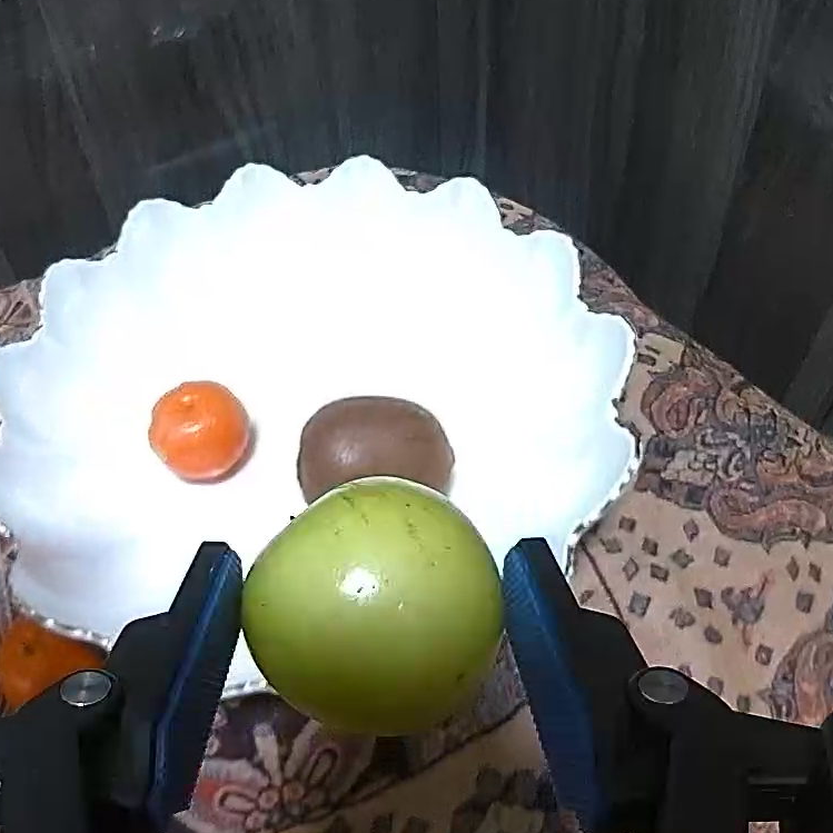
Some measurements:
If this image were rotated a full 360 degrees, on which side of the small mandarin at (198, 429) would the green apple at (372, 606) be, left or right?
right

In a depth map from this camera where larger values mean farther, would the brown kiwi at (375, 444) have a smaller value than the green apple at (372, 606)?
no

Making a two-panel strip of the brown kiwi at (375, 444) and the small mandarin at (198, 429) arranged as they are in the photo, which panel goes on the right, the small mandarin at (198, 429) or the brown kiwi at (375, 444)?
the brown kiwi

